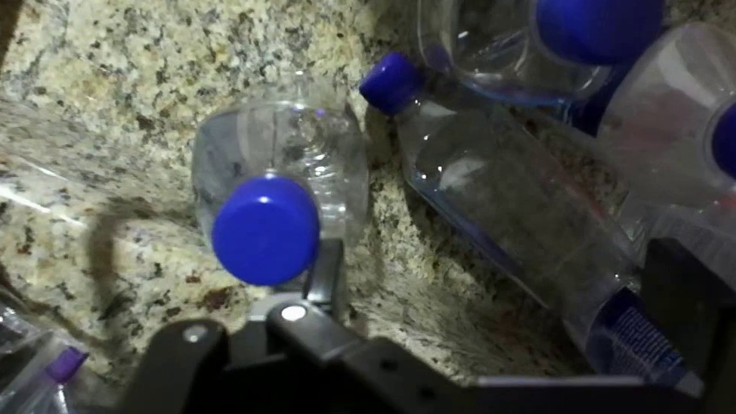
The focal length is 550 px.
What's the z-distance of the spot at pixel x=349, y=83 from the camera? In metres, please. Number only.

0.321

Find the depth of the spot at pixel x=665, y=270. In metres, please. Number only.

0.145

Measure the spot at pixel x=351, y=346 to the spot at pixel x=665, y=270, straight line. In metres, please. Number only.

0.095

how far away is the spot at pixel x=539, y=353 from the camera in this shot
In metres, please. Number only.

0.339

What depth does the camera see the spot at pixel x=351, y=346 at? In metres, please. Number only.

0.100

